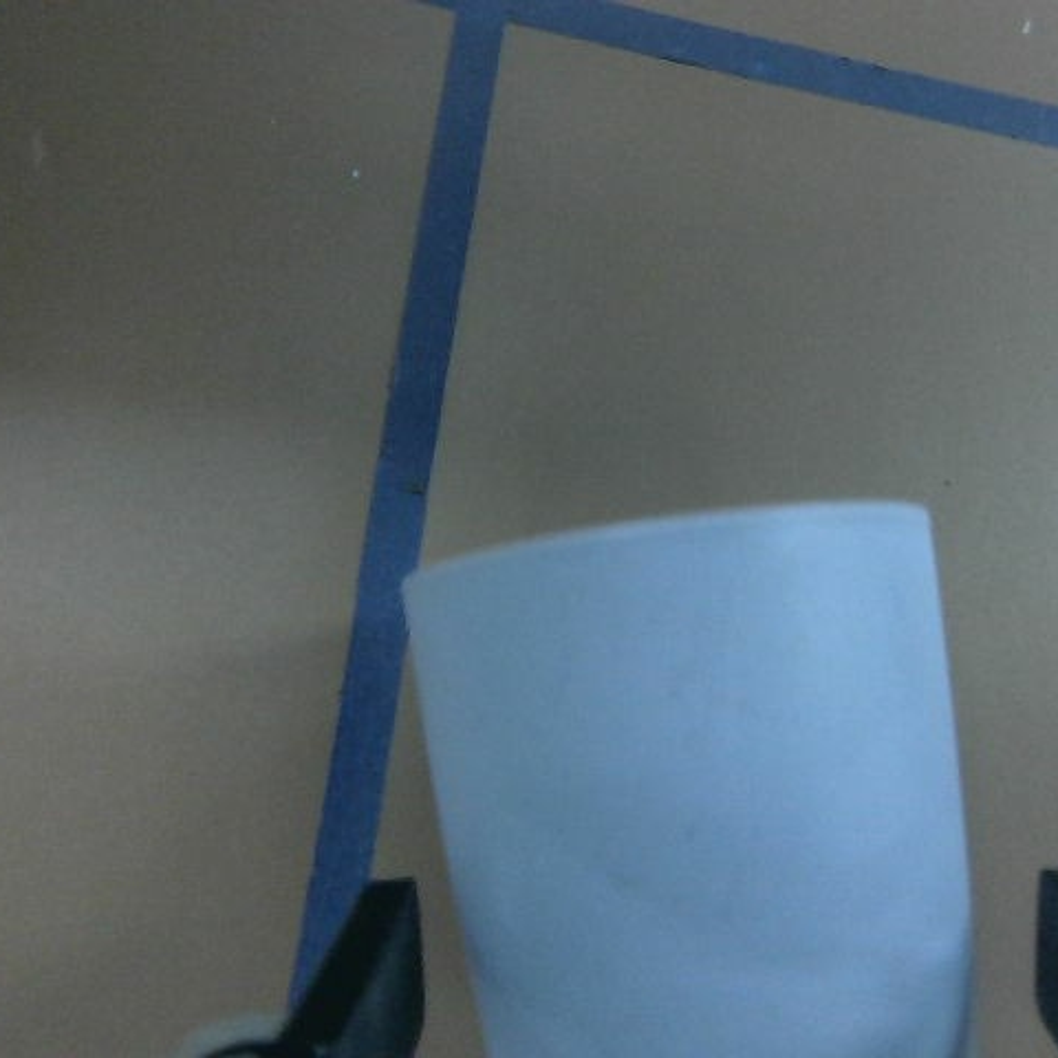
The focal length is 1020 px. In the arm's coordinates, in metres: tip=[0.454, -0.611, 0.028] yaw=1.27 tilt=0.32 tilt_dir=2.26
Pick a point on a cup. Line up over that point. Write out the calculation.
Cup: pixel (688, 715)
Spot straight below the gripper: (723, 905)
Offset right in the image ≈ -0.013 m
Offset up in the image ≈ 0.029 m
Image right, in the arm's axes = (cos(yaw), sin(yaw)) = (cos(1.27), sin(1.27)) = (0.296, 0.955)
Image up, in the arm's axes = (-sin(yaw), cos(yaw)) = (-0.955, 0.296)
Move = offset right × image right + offset up × image up = -0.013 × (0.296, 0.955) + 0.029 × (-0.955, 0.296) = (-0.032, -0.004) m
New position = tip + move = (0.454, -0.611) + (-0.032, -0.004) = (0.422, -0.615) m
Distance to move = √((-0.032)² + (-0.004)²) = 0.032 m
Lined up before the move (within 0.02 m)? 0.032 ≥ 0.02, so no
